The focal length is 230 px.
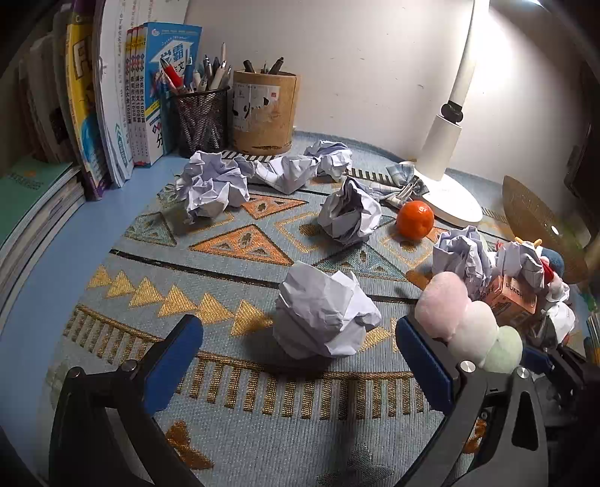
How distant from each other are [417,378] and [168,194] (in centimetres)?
27.0

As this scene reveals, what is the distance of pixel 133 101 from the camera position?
0.624ft

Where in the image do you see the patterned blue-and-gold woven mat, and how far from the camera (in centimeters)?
(232,378), 11.2 centimeters

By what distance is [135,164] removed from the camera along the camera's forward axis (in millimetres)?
260

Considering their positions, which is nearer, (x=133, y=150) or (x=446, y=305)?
(x=446, y=305)

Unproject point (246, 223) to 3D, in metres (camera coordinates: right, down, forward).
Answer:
(-0.045, -0.024, 0.204)

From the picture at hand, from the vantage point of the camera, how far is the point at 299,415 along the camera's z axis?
0.103 metres

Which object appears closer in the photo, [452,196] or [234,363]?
[234,363]

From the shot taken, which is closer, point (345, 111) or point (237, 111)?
point (237, 111)

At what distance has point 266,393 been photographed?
0.109 meters

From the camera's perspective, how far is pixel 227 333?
0.131 m

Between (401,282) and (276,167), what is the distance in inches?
6.79

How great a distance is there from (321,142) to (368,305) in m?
0.199

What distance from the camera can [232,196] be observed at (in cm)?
19.8

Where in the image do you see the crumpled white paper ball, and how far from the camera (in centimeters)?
(324, 315), 9.9 centimeters

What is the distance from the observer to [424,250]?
0.691 ft

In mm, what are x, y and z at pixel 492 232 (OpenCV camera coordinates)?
(309, -27, 266)

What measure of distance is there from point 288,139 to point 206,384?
0.315 metres

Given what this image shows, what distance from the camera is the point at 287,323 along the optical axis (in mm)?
113
